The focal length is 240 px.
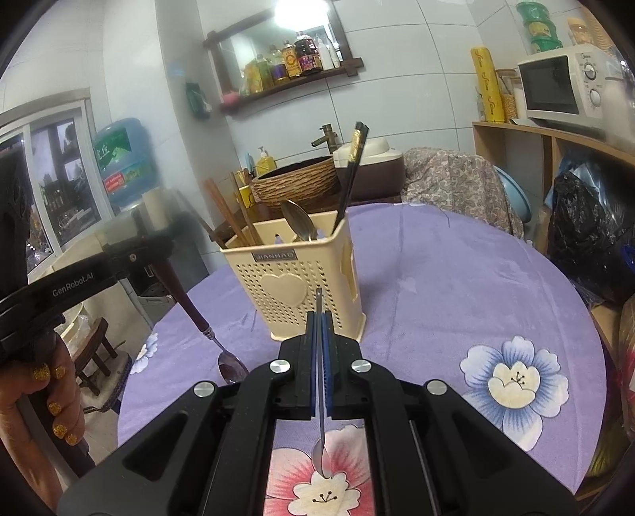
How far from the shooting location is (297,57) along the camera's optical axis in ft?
2.804

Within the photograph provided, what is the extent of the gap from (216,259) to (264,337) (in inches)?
35.67

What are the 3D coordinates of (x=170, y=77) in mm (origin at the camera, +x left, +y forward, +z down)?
(662, 716, -803)

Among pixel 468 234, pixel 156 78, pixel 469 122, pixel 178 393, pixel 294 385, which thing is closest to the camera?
pixel 294 385

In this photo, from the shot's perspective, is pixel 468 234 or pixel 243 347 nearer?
pixel 243 347

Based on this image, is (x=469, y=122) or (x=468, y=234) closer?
(x=468, y=234)

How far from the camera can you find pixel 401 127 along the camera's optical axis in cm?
103.0

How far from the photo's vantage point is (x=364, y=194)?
2.558 ft

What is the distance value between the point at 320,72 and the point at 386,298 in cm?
105.9

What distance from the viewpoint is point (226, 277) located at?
1.787ft

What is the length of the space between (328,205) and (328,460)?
770 millimetres

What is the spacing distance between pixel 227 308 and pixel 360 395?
41.2 cm

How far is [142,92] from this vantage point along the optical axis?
731mm

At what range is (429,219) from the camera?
50.5cm

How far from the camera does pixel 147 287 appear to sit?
1.003 m

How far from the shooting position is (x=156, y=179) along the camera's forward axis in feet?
3.023

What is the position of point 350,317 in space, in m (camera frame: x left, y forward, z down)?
(-0.038, 0.273, 0.071)
